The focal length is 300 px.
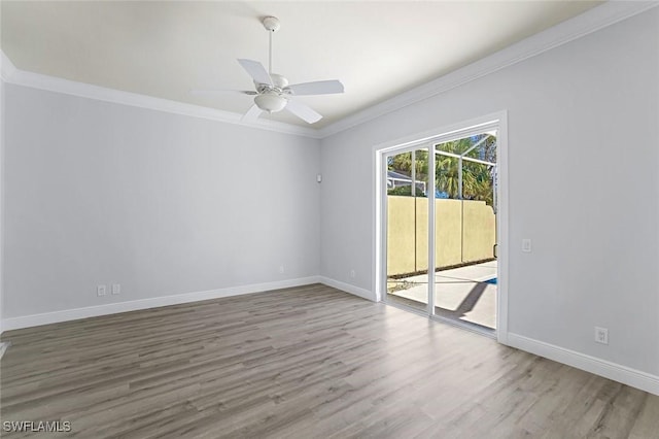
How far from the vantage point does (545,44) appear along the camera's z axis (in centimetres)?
272

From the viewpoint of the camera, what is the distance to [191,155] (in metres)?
4.54

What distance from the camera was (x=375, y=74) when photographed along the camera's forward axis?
3484 mm

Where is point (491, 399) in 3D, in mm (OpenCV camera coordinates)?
(1155, 1280, 2127)

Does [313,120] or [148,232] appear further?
[148,232]

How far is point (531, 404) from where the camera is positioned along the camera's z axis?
206 cm

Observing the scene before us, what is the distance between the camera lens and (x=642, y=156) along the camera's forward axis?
2.24m

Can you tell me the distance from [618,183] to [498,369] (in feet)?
5.82

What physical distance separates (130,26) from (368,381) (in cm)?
363

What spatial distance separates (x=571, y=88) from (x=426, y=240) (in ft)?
7.11

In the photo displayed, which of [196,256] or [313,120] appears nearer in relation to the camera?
[313,120]

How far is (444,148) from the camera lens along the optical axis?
12.6ft

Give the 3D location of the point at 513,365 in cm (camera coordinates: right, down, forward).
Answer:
(161, 127, 261)

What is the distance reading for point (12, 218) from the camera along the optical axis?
342 cm

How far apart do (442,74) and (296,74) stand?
5.59ft

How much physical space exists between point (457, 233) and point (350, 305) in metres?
1.82

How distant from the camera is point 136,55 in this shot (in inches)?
121

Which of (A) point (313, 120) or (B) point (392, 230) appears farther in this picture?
(B) point (392, 230)

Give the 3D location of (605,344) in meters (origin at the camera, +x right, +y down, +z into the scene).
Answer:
(2.23, 1.01, 2.41)

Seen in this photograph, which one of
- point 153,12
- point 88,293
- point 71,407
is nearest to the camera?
point 71,407

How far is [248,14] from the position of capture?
8.07 ft

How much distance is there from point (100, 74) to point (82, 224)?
1.83 metres

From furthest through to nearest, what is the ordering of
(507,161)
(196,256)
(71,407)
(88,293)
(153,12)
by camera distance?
1. (196,256)
2. (88,293)
3. (507,161)
4. (153,12)
5. (71,407)
